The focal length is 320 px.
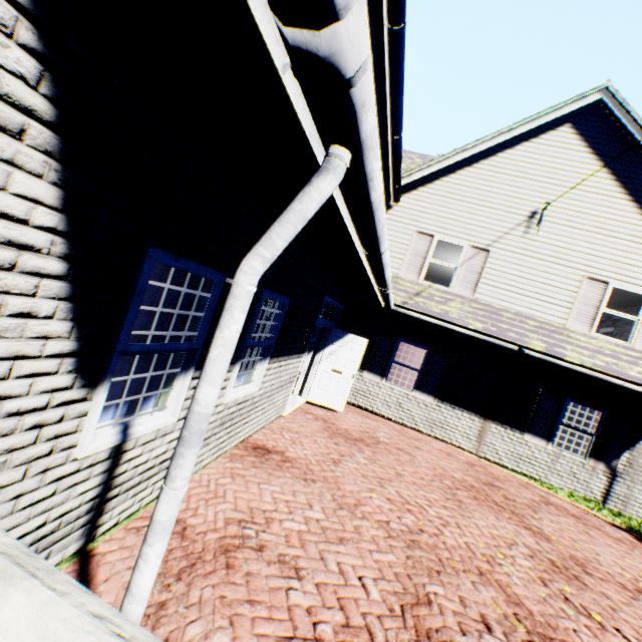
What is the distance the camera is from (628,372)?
8.14 metres

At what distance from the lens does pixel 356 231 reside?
8.74 feet

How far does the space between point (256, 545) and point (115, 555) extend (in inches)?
50.8

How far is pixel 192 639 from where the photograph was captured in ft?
7.54

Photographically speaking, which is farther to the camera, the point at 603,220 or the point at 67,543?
the point at 603,220

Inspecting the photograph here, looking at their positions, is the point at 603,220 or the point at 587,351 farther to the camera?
the point at 603,220

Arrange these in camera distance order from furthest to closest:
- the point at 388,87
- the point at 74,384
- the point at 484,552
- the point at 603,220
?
1. the point at 603,220
2. the point at 388,87
3. the point at 484,552
4. the point at 74,384

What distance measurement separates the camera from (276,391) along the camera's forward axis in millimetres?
6355

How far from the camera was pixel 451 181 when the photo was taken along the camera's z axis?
408 inches

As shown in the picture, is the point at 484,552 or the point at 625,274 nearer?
the point at 484,552

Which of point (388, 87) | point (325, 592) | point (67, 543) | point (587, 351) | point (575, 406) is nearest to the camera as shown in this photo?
point (67, 543)

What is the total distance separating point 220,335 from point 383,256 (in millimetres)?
2274

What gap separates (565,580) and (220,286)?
241 inches

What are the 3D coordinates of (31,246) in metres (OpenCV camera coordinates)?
(-1.45, -0.38, 1.61)

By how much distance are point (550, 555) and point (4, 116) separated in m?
7.74

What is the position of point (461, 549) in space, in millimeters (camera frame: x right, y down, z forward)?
(1983, 3210, 4516)

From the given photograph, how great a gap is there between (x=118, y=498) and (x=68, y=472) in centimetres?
81

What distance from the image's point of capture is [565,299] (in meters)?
9.45

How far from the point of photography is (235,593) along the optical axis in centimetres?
275

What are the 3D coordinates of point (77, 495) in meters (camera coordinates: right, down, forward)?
(-1.85, 1.33, 2.45)

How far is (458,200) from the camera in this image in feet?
33.7

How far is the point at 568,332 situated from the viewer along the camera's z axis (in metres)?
9.19

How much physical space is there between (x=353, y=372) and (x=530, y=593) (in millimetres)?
5840
